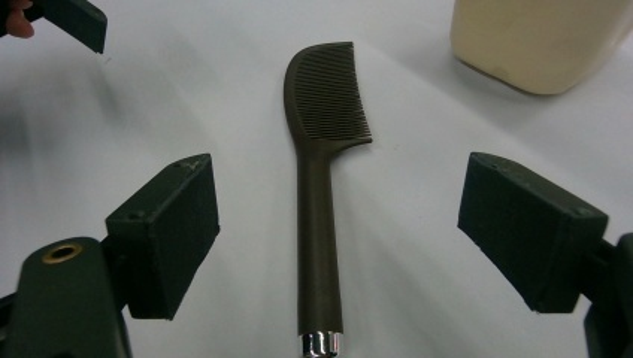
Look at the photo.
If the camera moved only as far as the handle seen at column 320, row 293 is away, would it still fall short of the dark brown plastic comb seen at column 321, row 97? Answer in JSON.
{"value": "yes"}
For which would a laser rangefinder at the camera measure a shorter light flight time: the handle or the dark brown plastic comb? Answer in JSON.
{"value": "the handle"}
